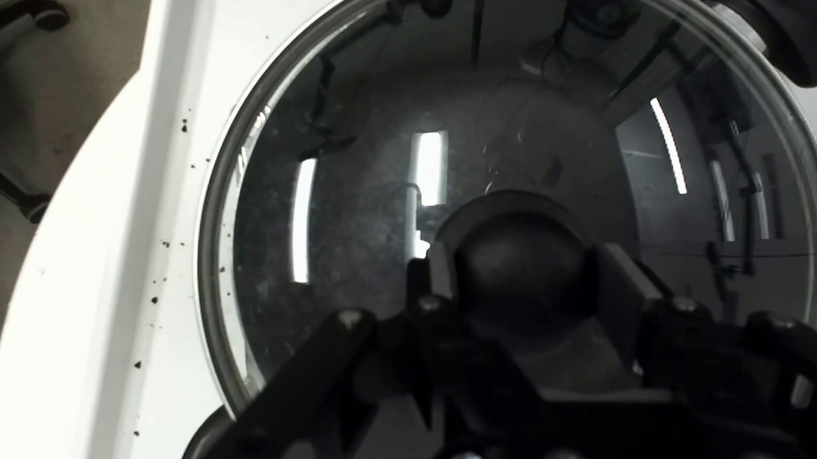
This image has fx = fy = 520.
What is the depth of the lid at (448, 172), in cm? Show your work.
True size: about 23.5 cm
Opposite edges: (203, 207), (804, 123)
Size in pixels = sqrt((804 - 203)^2 + (207 - 123)^2) = 607 px
Depth = focal length * true size / size in pixels = 520 * 23.5 / 607 = 20.1 cm
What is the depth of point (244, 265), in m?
0.216
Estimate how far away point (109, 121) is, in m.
0.368
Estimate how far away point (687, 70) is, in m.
0.203
